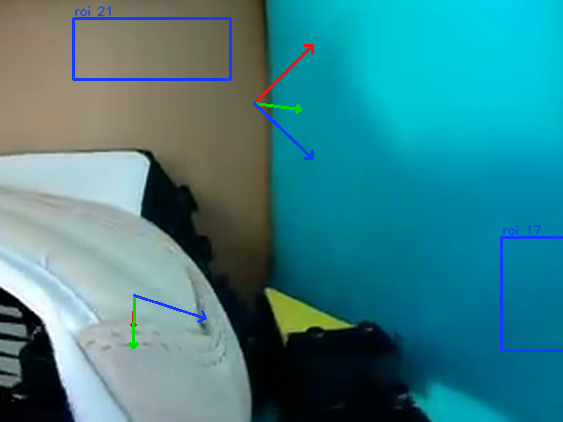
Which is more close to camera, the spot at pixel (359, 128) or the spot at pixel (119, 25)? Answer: spot at pixel (359, 128)
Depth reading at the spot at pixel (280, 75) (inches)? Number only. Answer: 5.6
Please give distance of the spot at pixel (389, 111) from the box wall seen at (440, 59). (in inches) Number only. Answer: 0.8
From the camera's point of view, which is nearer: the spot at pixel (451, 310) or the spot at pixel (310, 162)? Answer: spot at pixel (451, 310)
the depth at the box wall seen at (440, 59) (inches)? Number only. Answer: 2.8
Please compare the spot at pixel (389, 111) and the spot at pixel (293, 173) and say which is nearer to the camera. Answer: spot at pixel (389, 111)
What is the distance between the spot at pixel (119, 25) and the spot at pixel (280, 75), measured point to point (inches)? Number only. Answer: 2.5
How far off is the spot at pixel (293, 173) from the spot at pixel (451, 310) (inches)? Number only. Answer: 3.1
